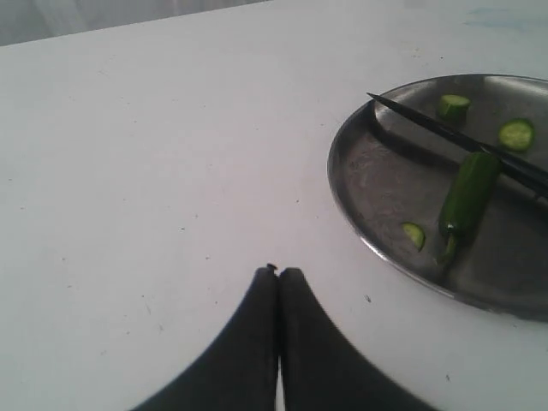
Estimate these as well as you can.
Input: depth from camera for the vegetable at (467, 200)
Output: Approximately 285 mm
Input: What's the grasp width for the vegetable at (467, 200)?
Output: Approximately 29 mm
